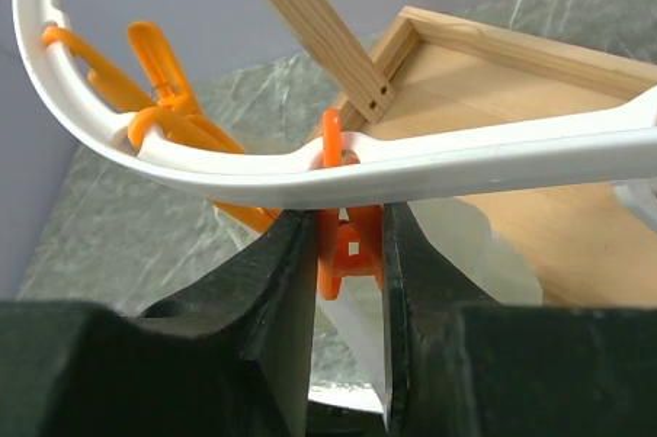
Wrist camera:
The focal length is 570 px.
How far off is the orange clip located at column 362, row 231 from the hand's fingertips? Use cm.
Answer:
3.7 cm.
